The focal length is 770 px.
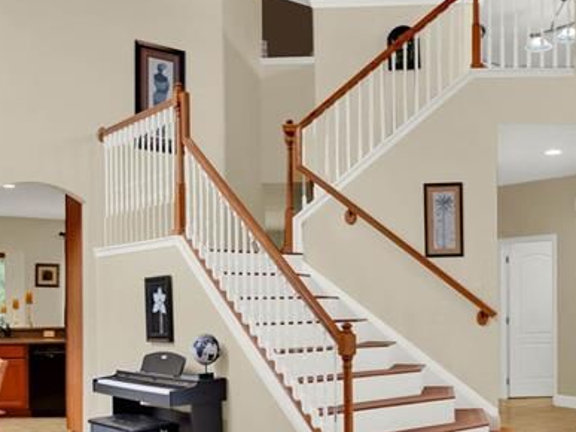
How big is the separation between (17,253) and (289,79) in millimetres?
5709

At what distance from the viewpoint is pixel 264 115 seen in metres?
9.71

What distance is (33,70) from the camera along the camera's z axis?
7.58 m

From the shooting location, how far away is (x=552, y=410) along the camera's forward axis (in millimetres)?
8867

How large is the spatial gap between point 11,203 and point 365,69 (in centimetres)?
618

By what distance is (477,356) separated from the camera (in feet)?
21.6

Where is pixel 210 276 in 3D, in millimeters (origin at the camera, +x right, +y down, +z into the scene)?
(-548, 461, 5840)

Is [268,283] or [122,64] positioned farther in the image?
[122,64]

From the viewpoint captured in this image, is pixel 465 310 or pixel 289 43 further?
pixel 289 43

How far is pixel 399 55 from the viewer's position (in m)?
7.94

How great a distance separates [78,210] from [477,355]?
4017 mm

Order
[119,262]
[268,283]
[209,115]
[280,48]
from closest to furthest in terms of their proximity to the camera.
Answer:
[268,283]
[119,262]
[209,115]
[280,48]

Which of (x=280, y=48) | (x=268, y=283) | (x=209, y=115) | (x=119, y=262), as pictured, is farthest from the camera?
(x=280, y=48)

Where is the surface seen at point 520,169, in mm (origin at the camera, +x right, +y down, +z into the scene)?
(2621, -535, 8484)

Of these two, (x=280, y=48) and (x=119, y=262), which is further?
(x=280, y=48)

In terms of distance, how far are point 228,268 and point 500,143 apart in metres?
2.97

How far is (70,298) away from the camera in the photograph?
25.5ft

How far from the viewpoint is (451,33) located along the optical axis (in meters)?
7.35

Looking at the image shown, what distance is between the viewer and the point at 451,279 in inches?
257

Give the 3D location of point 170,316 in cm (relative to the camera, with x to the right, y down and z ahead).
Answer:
(-90, 81, 623)

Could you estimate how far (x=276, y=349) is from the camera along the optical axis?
5.33 meters

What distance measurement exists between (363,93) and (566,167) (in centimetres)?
272

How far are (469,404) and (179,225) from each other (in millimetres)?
2880
